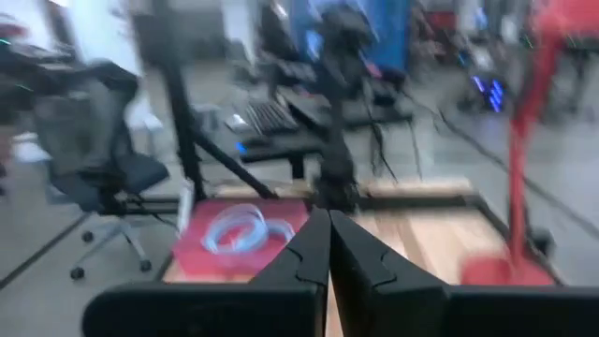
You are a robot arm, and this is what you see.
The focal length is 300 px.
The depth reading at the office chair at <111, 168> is 0.79 m.
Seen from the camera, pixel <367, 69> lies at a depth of 0.44 m.
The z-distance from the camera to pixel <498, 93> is 4.48 m.
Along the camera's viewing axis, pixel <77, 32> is 3.60 m out.
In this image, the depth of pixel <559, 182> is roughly 2.73 m.
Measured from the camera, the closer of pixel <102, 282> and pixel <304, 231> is pixel <304, 231>.
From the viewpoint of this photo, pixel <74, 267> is 1.91 m away.
